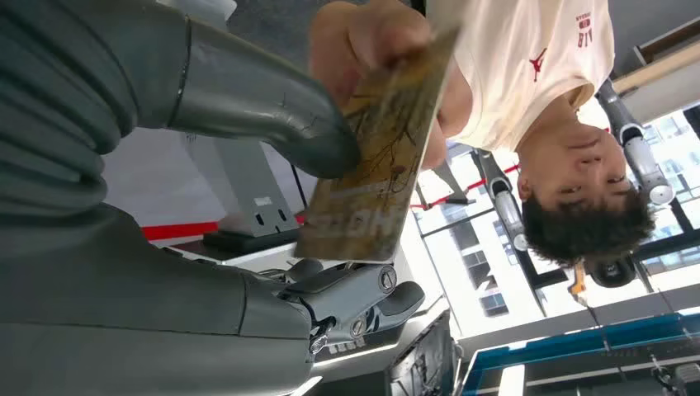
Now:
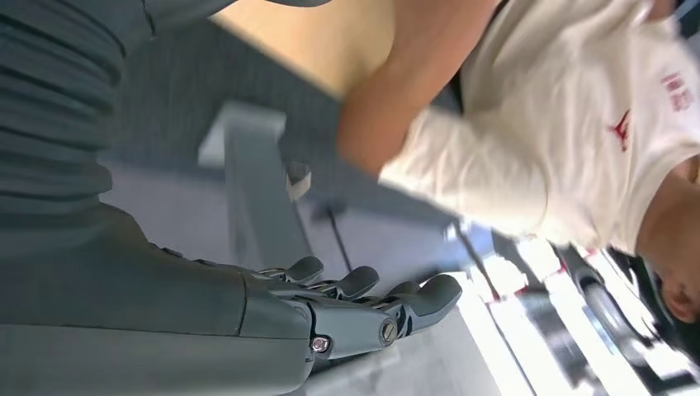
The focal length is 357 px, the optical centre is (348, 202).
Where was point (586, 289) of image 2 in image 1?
[497, 193]
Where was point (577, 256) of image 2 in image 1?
[495, 165]
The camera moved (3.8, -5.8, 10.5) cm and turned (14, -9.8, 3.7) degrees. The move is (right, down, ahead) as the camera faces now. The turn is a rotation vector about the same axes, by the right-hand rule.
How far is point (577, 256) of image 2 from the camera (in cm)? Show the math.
In image 1: (495, 165)
Lens distortion: small
With the camera's turn undone = (495, 165) rotated by (-14, 9.8, -3.7) degrees = (573, 241)
Disparity in y = 241 - 256 = -15 px
Pixels from centre = 241 - 202 = 39 px
Depth = (focal length * move down - pixels from centre * move ahead) / disparity = (357 * (-5.8) - 39 * 10.5) / (-15) = (-2070.6 - 409.5) / (-15) = -2480.1 / (-15) = 165.3 cm
